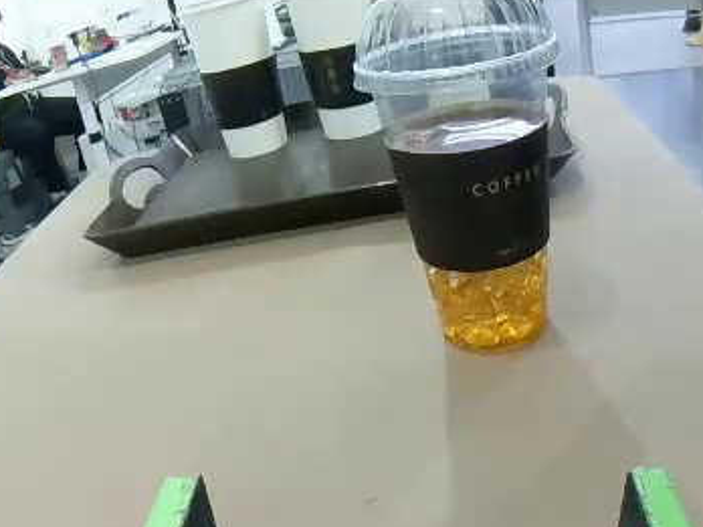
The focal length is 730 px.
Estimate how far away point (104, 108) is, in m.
2.275
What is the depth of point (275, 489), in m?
0.301
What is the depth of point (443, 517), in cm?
27.3
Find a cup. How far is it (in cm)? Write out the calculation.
Location: (227, 29)
Edge pixels: (205, 83), (272, 59)
Size in pixels = √((272 - 205)² + (83 - 59)²) = 71 px
Actual size ≈ 6.7 cm
Distance = focal length · actual size / size in pixels = 730 · 6.7 / 71 = 68.9 cm
